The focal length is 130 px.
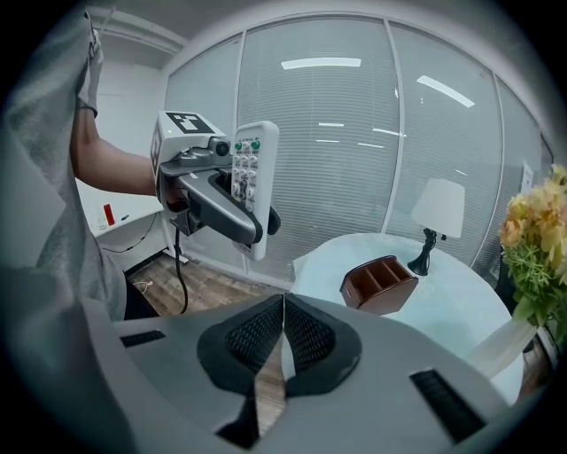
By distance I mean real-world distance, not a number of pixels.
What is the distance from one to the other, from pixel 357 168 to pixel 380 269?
25.55 inches

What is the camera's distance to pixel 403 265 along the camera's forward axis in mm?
444

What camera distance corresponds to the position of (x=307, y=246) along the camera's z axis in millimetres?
1013

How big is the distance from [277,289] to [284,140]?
1256 millimetres

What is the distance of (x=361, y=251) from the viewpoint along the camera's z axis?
1.831ft

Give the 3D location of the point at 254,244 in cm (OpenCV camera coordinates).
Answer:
(-2.8, 1.7, 12.6)

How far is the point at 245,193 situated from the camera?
11.5cm

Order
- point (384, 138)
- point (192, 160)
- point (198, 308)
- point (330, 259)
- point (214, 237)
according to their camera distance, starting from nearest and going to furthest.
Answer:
point (192, 160), point (330, 259), point (384, 138), point (198, 308), point (214, 237)

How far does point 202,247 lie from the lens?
145.8 centimetres

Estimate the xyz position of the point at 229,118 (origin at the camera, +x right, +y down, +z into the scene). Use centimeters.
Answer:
(-41.6, -82.0, 80.7)

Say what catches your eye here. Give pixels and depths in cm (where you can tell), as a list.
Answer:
- container (380, 285)
- remote control (254, 169): 10.2 cm

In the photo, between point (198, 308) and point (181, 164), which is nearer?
point (181, 164)

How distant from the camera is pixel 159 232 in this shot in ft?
4.562

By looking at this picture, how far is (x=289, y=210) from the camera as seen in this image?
952 mm

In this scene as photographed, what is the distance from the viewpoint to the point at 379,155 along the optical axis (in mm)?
643

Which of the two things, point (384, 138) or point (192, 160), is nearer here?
point (192, 160)

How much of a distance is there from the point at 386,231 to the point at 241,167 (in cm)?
99.3

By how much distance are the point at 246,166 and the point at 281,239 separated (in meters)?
0.972
